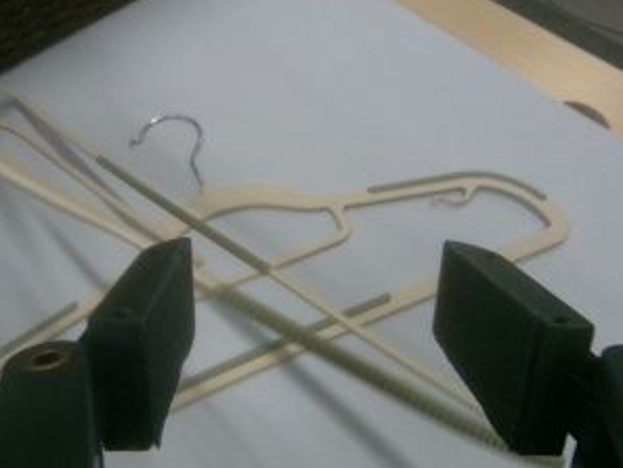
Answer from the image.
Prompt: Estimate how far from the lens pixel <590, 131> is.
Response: about 363 mm

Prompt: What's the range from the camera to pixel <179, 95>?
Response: about 358 mm

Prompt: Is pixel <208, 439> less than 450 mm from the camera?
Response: yes

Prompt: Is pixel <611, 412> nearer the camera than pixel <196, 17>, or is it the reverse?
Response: pixel <611, 412>

